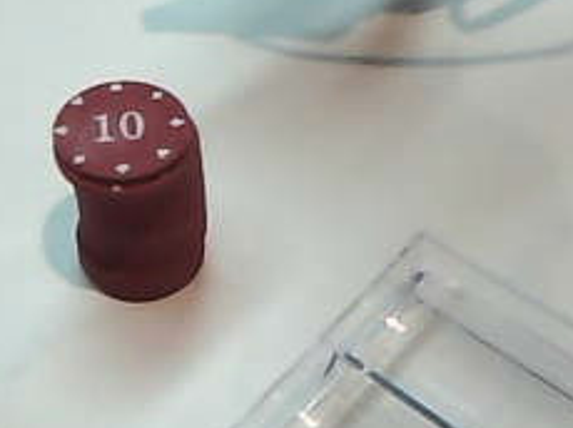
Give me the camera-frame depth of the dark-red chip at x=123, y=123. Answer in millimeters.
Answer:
316 mm.
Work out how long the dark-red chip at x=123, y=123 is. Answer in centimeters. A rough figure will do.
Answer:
7 cm.
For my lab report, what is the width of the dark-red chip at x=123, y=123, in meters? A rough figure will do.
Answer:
0.04 m.
